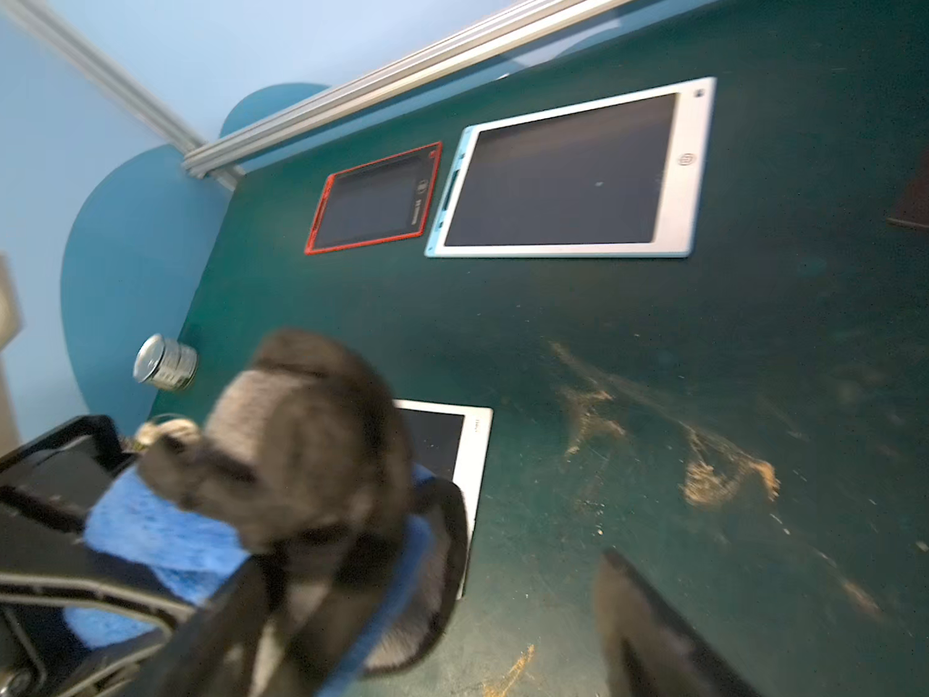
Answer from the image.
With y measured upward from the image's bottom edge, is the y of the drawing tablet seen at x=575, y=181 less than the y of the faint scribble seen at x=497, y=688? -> no
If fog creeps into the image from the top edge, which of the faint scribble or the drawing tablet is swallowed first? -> the drawing tablet
